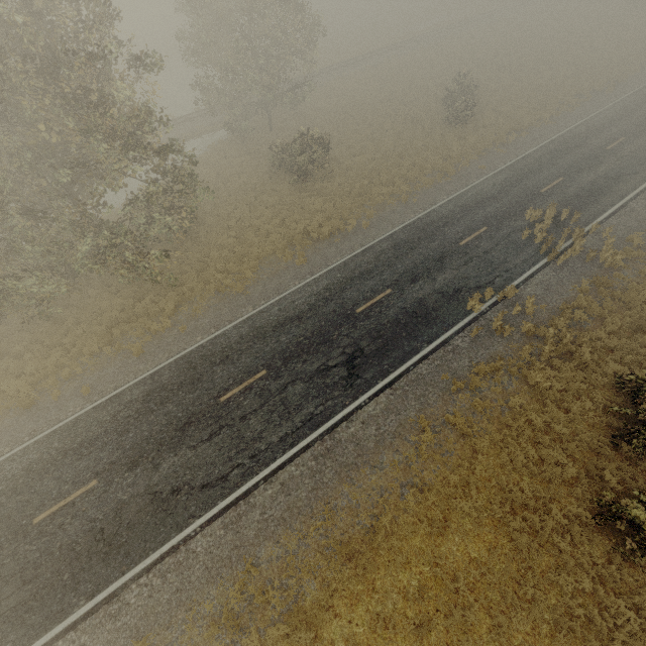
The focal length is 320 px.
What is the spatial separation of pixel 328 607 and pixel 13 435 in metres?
14.8

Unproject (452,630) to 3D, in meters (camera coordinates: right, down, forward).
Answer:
(3.44, 8.14, 8.55)

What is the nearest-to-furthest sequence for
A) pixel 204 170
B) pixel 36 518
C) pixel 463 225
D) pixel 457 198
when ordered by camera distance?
pixel 36 518, pixel 463 225, pixel 457 198, pixel 204 170

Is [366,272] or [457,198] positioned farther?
[457,198]

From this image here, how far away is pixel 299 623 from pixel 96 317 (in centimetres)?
1734

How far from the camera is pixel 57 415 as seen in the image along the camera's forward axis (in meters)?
14.5

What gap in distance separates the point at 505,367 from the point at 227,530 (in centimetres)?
1213

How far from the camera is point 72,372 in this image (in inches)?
627

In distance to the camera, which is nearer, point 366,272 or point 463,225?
point 366,272

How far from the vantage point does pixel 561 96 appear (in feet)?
94.1

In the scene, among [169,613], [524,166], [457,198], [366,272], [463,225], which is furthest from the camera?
[524,166]

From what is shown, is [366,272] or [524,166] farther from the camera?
[524,166]

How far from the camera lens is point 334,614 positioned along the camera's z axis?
30.7ft

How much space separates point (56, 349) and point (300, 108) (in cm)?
3273

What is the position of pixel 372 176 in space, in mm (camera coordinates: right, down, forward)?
(3688, -10841, 23844)

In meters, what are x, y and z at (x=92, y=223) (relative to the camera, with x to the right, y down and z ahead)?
(-10.79, -4.65, 15.12)

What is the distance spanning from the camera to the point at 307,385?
44.7 feet

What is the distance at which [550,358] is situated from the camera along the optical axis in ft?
43.9

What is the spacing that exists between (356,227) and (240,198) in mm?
9845

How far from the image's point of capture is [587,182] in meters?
20.1

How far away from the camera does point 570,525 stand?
9719 mm

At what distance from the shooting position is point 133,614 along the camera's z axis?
32.0ft
